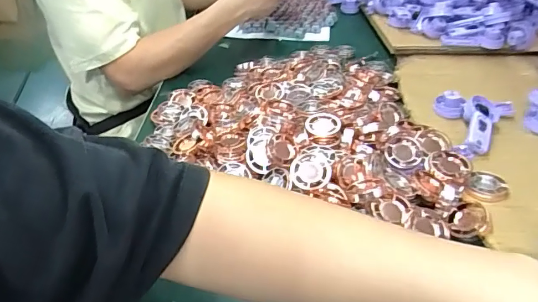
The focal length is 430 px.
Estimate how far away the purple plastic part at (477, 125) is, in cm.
52.9
